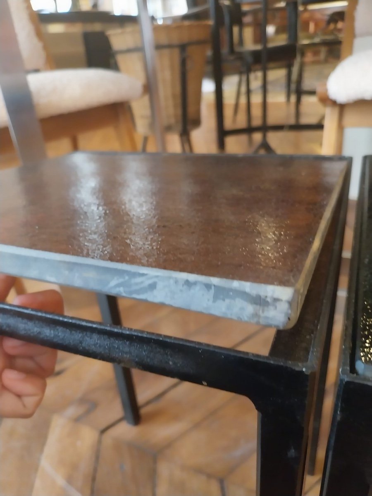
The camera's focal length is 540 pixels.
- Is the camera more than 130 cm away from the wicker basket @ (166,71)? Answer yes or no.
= yes
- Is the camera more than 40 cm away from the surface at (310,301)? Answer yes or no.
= yes
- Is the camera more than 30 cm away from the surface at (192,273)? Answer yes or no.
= yes
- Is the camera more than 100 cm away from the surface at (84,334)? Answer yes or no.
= no
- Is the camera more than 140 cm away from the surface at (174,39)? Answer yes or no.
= yes
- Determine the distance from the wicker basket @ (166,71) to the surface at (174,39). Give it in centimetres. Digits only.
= 12.5
